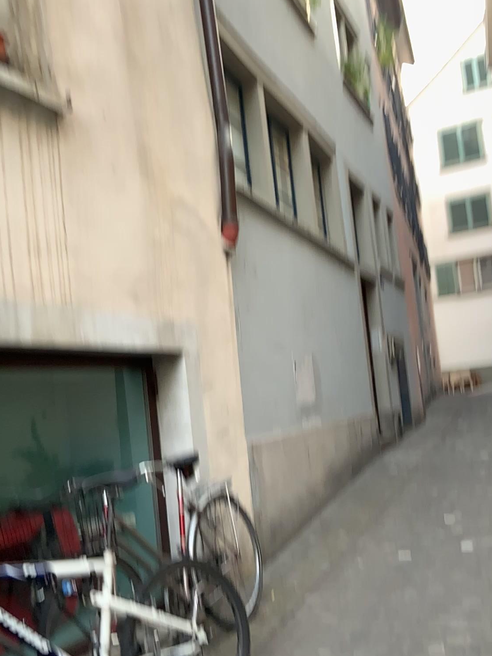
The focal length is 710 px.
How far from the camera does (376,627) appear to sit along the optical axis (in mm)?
3421

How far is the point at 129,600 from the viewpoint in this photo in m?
3.23

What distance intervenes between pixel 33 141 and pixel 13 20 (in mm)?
570

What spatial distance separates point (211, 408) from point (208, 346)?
38 centimetres

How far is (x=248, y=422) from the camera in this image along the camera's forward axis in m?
4.78

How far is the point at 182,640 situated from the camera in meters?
2.62

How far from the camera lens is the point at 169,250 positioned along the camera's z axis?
3998 mm

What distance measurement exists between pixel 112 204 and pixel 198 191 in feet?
3.45

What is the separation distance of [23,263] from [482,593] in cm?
282

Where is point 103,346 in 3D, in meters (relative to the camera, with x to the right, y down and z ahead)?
(-0.68, 0.09, 3.37)

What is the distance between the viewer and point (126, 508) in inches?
152

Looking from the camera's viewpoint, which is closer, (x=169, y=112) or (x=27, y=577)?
(x=27, y=577)

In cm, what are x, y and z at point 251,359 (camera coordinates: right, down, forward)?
(4, 22, 496)

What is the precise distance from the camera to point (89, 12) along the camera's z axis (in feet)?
11.9

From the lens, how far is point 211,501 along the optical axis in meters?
3.95

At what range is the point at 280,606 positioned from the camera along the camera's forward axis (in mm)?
3833

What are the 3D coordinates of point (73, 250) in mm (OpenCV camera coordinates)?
(-787, -351, 3252)

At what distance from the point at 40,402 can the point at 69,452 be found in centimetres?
34

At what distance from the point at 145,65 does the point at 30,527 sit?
104 inches
